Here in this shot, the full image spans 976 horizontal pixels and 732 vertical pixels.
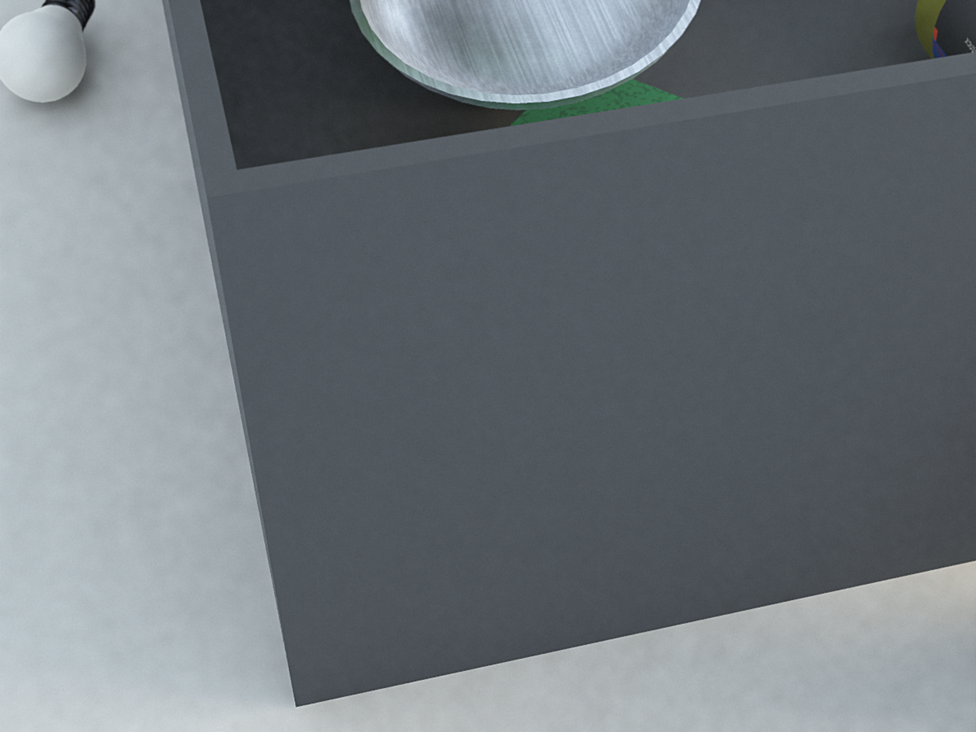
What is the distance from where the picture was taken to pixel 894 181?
31.8 cm

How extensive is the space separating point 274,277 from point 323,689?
0.14m

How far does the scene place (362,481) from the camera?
1.132 ft

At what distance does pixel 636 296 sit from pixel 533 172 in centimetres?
4.4

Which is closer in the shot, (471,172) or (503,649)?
(471,172)

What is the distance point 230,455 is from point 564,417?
5.74 inches

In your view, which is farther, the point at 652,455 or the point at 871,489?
the point at 871,489

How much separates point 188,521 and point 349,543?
98 mm

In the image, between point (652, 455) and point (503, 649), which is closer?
point (652, 455)

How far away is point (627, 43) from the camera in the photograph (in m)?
0.48

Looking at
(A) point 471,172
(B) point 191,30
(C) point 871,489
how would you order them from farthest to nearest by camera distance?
1. (C) point 871,489
2. (B) point 191,30
3. (A) point 471,172

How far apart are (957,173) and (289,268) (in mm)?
135

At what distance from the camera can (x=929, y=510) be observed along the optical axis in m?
0.41

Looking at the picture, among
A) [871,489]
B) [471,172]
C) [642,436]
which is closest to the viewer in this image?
[471,172]

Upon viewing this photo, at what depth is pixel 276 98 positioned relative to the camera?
0.57m

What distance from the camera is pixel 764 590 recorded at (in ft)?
1.37

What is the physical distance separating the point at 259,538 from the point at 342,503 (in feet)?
0.32

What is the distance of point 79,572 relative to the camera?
16.99 inches

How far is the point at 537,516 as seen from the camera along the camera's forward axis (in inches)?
14.56

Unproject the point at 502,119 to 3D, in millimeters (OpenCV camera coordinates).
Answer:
(5, -86, 559)

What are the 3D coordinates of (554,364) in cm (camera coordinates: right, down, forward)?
(1.4, 0.0, 33.3)

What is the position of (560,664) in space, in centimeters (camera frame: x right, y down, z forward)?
(1.9, 7.7, 41.2)

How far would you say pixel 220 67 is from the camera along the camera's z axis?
58.0cm
